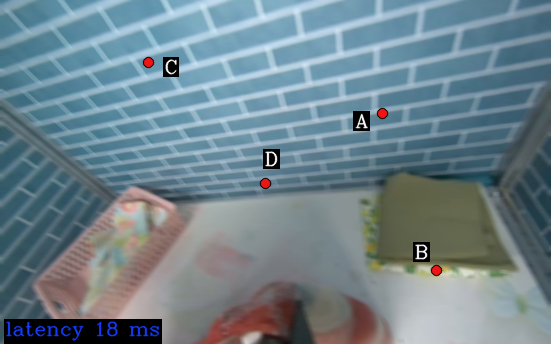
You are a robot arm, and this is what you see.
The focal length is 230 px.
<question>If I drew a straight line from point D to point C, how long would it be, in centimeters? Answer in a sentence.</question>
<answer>Point C lies at a distance from point D of about 40.1 centimeters.</answer>
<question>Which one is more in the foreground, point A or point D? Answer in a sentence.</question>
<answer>Comparing how far point A and point D are from the camera, the nearer is point A.</answer>
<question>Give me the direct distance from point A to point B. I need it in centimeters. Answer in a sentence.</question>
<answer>The distance of point A from point B is about 31.3 centimeters.</answer>
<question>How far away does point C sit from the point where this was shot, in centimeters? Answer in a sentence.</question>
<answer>The camera sees point C at a depth of 48.0 centimeters.</answer>
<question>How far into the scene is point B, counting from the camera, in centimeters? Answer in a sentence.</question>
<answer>Along the camera's viewing axis, point B is 42.4 centimeters out.</answer>
